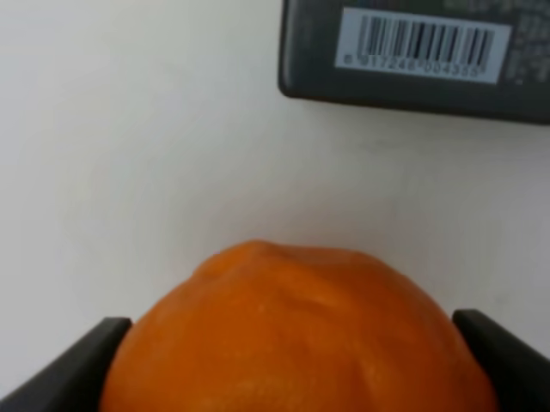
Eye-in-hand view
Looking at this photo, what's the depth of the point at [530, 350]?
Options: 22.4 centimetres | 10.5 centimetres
10.5 centimetres
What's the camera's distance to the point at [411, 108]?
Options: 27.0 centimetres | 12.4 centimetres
12.4 centimetres
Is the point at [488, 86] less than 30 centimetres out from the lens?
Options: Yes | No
Yes
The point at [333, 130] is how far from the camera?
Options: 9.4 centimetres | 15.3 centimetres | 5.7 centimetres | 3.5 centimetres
15.3 centimetres
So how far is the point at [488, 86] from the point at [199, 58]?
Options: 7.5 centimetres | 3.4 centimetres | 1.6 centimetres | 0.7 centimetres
7.5 centimetres
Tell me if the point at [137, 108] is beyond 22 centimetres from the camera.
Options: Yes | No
No
